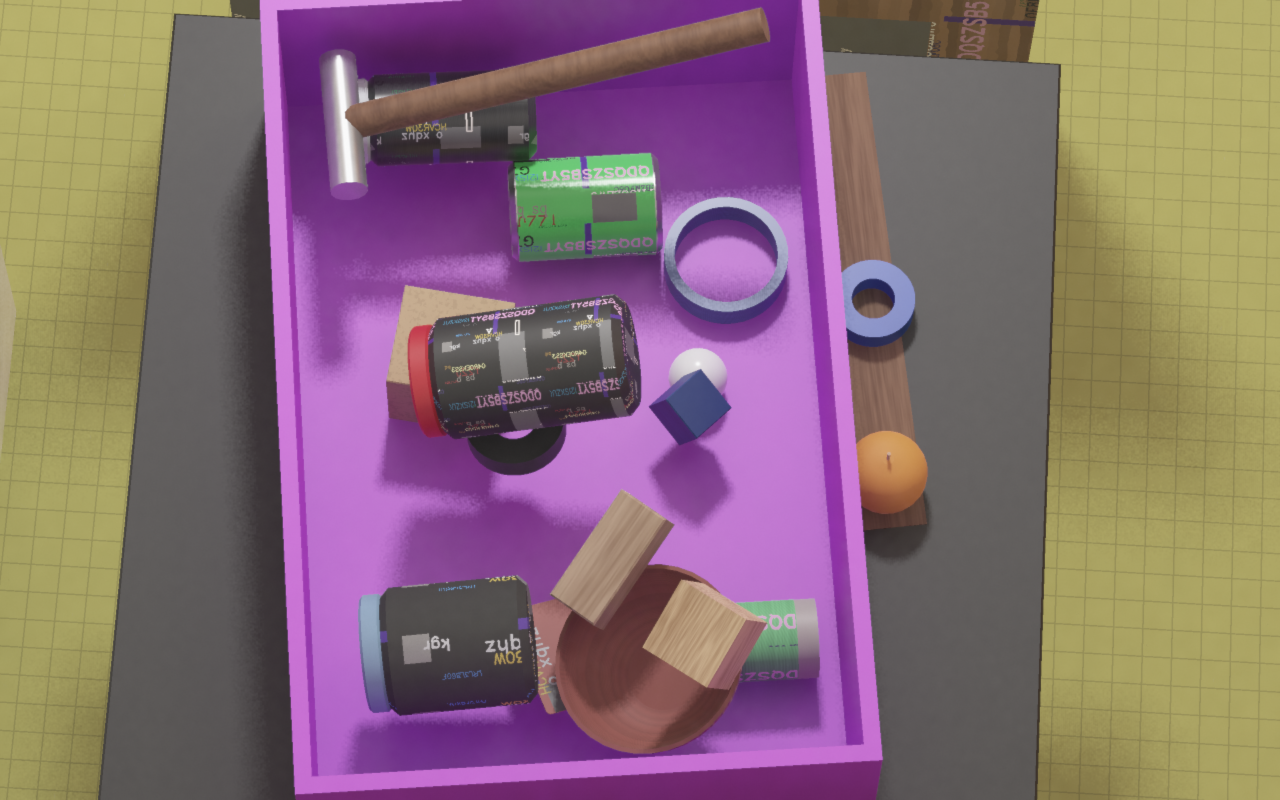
Determine the physical width of the cube located at <704, 635>.
=> About 7 cm
How broad is the can located at <585, 207>?
=> About 7 cm
Before I go further, how long is the can located at <585, 207>?
=> About 11 cm
How far away does the cube located at <704, 635> sit from the point where this was shot?
=> About 385 cm
